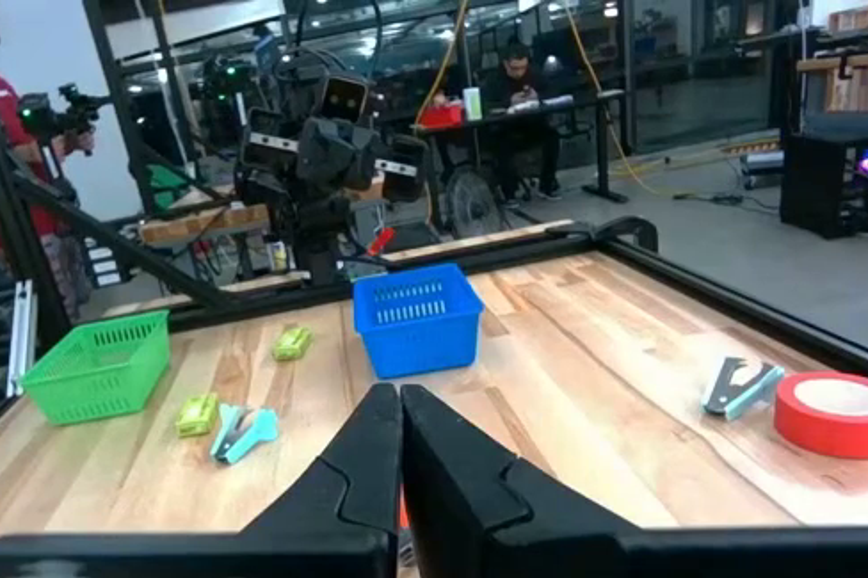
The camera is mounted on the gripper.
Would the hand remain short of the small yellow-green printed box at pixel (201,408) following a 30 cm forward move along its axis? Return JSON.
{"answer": true}
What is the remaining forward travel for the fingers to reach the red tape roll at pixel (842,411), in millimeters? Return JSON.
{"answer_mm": 209}
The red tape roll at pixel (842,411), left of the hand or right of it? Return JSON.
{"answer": "right"}
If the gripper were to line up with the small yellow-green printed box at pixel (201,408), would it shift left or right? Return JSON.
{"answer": "left"}
